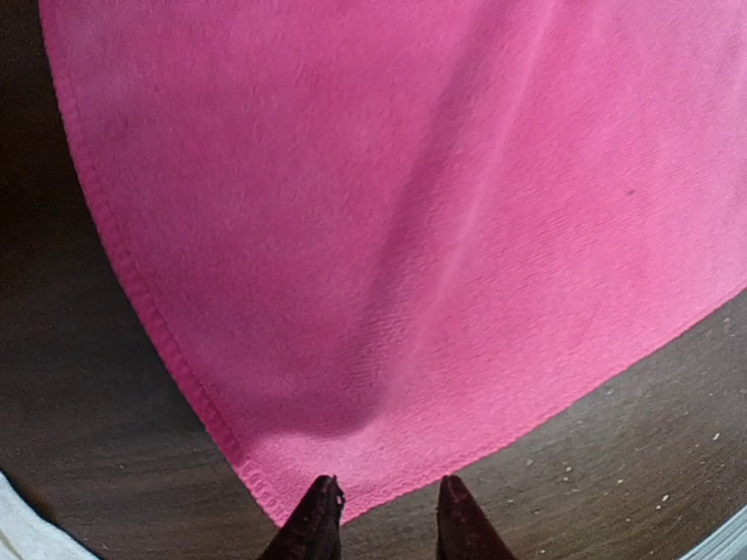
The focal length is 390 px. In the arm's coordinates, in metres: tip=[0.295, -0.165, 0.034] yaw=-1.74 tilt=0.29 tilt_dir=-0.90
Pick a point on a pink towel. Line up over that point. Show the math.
Pink towel: at (395, 222)
Where the gripper would land: (371, 439)
Error right in the image ≈ 0.006 m
Error up in the image ≈ 0.068 m
Image right, in the arm's axes = (cos(yaw), sin(yaw)) = (cos(-1.74), sin(-1.74)) = (-0.168, -0.986)
Image up, in the arm's axes = (-sin(yaw), cos(yaw)) = (0.986, -0.168)
Move = error right * image right + error up * image up = 0.006 * (-0.168, -0.986) + 0.068 * (0.986, -0.168) = (0.066, -0.017) m
Target = tip + move = (0.295, -0.165) + (0.066, -0.017) = (0.361, -0.182) m
Length of the move = sqrt(0.066^2 + (-0.017)^2) = 0.068 m
Already lined up (within 0.02 m)? 0.068 >= 0.02, so no
